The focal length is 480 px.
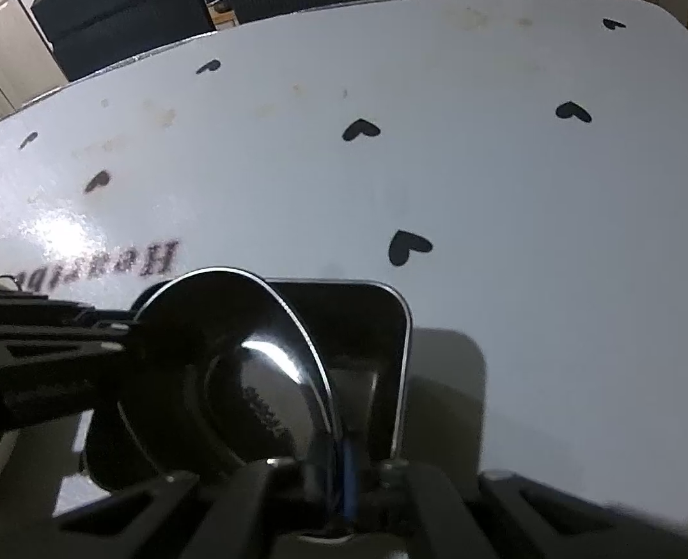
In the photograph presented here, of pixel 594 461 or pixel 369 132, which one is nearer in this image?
pixel 594 461

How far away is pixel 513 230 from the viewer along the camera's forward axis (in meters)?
0.255

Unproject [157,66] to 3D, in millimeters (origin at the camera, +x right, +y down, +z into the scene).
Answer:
(-210, -249, 479)

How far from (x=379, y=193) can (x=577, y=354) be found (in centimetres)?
15.0

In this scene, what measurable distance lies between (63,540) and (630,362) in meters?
0.233

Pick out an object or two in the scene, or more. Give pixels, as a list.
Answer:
- square dish (395, 333)
- bowl (211, 358)

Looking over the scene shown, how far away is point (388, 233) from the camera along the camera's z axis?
27.0 cm

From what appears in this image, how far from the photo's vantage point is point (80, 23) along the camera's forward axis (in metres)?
0.733

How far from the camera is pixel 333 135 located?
33.2cm

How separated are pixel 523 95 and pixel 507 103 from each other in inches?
0.72

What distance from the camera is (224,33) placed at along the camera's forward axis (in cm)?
48.8

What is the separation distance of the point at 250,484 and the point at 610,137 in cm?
32.2

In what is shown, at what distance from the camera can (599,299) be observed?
0.222 meters

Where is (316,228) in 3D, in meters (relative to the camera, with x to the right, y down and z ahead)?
(-0.017, -0.031, 0.284)

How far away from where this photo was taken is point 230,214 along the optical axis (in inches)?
12.05

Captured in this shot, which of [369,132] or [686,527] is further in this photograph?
[369,132]

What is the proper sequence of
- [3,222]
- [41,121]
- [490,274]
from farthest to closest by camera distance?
[41,121]
[3,222]
[490,274]

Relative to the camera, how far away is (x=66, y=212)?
35.9cm
